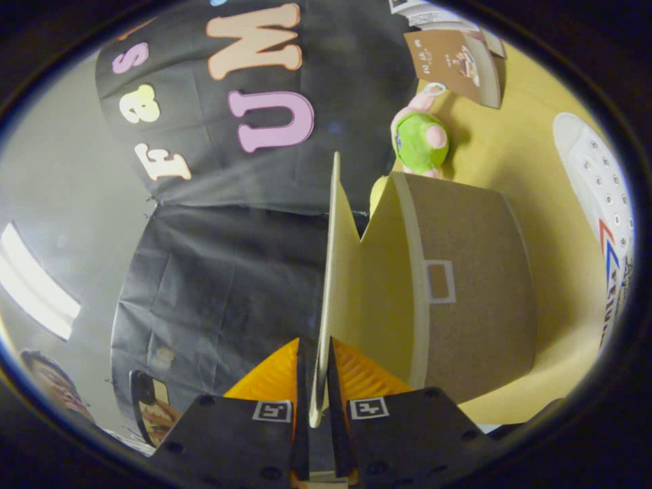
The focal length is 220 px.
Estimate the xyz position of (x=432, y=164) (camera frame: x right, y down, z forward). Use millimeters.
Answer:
(198, -171, 354)

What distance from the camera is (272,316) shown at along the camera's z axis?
78.9cm

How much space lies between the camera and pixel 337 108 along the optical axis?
63.6 centimetres

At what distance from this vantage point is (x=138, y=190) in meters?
1.090

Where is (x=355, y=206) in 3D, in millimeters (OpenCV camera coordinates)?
(144, -213, 1059)

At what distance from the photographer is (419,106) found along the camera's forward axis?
0.321m

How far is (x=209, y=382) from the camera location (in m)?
0.605

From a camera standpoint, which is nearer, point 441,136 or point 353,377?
point 353,377

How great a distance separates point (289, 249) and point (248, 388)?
908 mm

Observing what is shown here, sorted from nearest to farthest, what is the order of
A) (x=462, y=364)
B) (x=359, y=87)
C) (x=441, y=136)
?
(x=462, y=364)
(x=441, y=136)
(x=359, y=87)

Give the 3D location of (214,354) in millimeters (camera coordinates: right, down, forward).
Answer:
(-422, 484, 679)

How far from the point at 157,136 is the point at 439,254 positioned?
4.071ft

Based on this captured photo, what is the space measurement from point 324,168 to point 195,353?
1022 millimetres

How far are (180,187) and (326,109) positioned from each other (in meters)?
0.955

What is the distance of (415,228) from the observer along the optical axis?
18.2cm

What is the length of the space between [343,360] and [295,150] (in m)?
0.890

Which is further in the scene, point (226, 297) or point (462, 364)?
point (226, 297)

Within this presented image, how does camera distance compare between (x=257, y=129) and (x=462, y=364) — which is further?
(x=257, y=129)

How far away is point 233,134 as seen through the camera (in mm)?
759

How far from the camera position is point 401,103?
577 mm

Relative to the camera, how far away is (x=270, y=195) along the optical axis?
3.489 ft

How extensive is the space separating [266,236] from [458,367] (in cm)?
98.2

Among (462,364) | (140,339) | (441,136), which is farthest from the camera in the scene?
(140,339)
